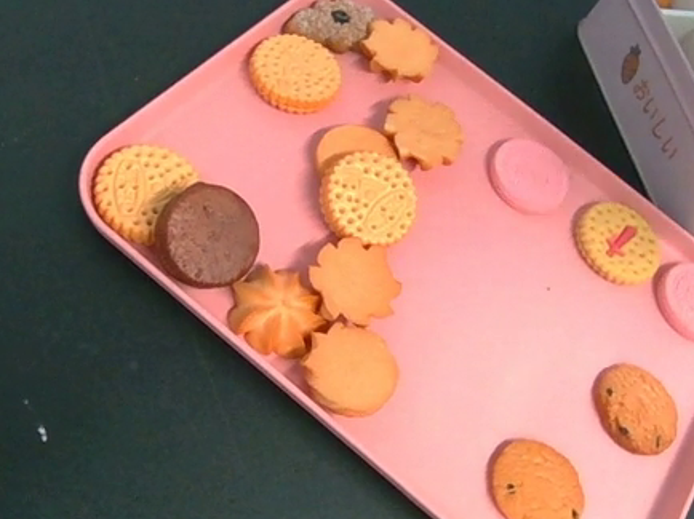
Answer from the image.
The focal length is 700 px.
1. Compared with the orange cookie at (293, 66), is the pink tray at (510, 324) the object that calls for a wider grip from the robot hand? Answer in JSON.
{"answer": "yes"}
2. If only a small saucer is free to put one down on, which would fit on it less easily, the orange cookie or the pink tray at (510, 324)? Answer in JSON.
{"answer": "the pink tray"}
